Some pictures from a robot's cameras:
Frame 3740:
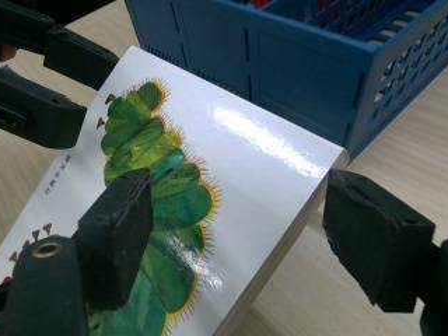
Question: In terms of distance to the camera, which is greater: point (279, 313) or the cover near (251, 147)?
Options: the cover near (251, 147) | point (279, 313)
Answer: point (279, 313)

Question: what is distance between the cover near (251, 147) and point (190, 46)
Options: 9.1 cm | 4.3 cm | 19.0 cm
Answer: 19.0 cm

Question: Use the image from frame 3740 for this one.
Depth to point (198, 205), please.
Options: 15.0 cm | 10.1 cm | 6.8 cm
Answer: 10.1 cm

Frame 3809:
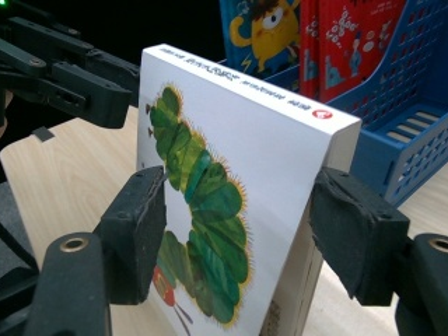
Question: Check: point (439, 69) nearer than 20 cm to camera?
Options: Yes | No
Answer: No

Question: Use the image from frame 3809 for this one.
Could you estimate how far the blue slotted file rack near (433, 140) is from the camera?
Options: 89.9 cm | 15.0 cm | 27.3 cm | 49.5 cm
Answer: 27.3 cm

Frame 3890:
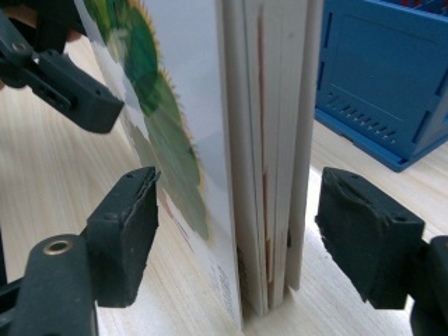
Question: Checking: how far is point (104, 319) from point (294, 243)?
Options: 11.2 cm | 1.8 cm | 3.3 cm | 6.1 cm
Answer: 11.2 cm

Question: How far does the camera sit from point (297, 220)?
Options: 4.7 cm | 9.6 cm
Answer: 9.6 cm

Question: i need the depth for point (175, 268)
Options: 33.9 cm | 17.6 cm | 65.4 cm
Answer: 17.6 cm

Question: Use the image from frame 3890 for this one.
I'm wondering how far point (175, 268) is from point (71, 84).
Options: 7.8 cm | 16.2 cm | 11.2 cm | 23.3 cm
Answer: 11.2 cm

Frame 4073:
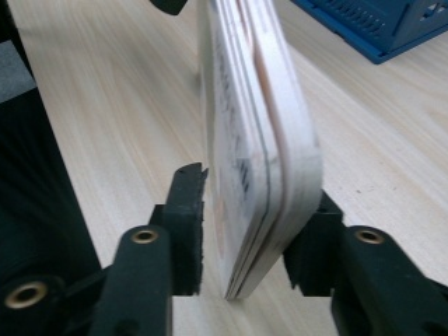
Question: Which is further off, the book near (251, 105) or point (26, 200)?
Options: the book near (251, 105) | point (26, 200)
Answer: point (26, 200)

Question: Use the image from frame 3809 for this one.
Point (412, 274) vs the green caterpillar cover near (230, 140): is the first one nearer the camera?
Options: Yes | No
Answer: Yes

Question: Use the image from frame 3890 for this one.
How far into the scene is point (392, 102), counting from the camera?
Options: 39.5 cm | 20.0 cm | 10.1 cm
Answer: 20.0 cm

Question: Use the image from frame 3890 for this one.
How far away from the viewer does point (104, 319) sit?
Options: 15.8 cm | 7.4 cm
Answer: 15.8 cm

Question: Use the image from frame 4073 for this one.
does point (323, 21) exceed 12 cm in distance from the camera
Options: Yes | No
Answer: Yes

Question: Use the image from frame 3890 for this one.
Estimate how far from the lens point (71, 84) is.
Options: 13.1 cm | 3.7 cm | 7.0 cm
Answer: 13.1 cm

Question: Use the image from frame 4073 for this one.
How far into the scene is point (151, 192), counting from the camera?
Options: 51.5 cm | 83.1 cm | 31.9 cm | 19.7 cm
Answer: 19.7 cm

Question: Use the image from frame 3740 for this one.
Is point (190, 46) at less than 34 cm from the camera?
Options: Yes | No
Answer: Yes

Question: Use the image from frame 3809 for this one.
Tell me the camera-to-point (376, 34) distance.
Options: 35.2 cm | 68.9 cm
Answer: 35.2 cm

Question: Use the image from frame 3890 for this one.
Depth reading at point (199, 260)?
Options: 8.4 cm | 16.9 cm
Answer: 16.9 cm

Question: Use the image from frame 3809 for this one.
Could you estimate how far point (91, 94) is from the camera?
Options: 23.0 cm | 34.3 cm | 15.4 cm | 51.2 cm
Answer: 15.4 cm

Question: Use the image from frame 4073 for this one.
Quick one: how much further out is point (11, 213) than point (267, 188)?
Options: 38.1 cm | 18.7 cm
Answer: 18.7 cm

